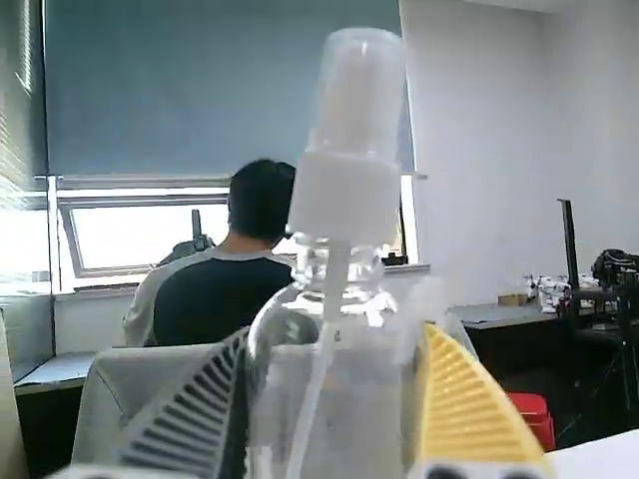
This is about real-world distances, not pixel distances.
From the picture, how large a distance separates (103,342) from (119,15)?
1427 millimetres

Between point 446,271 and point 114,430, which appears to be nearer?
point 114,430

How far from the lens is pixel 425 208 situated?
2.398 meters

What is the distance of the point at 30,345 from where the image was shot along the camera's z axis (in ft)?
4.992

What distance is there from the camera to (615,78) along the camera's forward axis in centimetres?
246.5

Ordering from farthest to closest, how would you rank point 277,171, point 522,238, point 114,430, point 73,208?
point 522,238, point 73,208, point 277,171, point 114,430

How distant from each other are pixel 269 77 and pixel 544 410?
1.781 m

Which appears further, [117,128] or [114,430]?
[117,128]

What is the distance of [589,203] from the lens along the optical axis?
257.2 centimetres

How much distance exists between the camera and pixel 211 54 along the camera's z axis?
2.086 m

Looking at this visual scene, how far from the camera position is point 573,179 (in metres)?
2.639

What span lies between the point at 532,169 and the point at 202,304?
7.526 feet

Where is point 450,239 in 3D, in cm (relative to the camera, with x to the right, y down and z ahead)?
(69.7, -0.5, 241.0)

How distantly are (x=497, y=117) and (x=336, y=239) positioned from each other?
2734 mm

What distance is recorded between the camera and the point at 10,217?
1.530 meters

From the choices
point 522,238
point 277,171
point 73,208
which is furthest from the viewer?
point 522,238

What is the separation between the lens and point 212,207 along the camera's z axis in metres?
2.052

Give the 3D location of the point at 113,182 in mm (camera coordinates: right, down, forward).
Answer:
(-887, -252, 1935)

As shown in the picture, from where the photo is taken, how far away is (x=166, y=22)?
6.731ft

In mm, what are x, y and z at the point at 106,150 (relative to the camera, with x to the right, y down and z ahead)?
(-914, -388, 1931)

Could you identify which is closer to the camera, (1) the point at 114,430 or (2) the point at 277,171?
(1) the point at 114,430

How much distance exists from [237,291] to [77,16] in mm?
1752

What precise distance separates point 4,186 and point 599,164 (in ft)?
9.245
